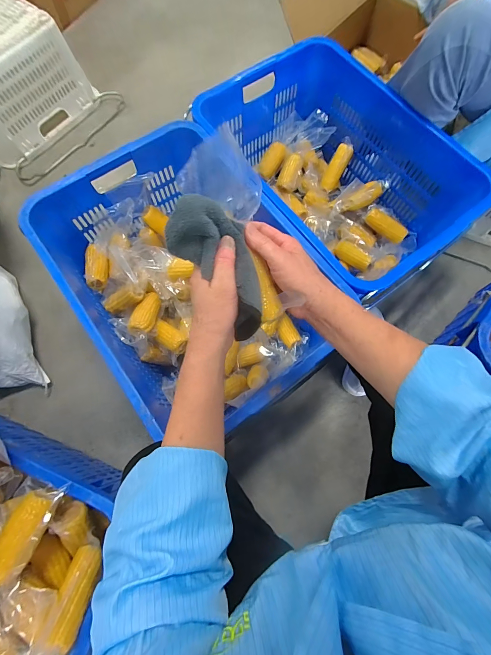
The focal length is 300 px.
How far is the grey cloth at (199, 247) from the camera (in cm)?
32.8
